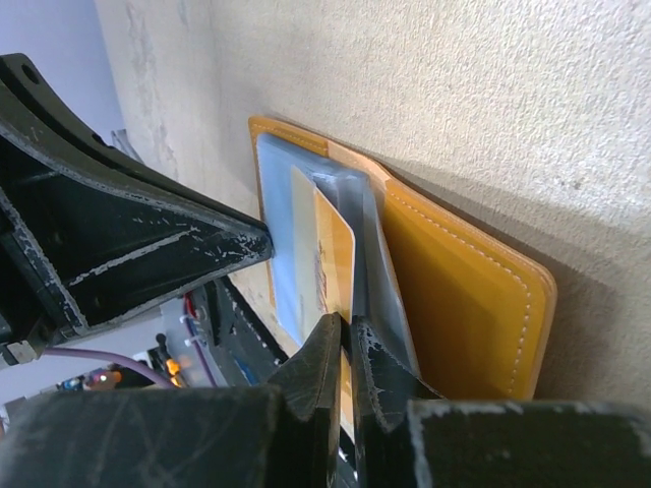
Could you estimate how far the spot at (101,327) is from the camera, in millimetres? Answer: 183 millimeters
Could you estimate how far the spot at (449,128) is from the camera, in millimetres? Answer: 109 millimeters
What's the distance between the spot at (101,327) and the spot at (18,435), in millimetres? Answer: 167 millimeters
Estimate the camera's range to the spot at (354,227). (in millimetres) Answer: 139 millimeters
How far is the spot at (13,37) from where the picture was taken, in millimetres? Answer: 534 millimeters
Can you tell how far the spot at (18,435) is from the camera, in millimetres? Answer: 33 millimeters
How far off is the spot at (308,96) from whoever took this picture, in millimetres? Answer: 164 millimeters
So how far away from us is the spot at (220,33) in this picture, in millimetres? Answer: 222 millimeters
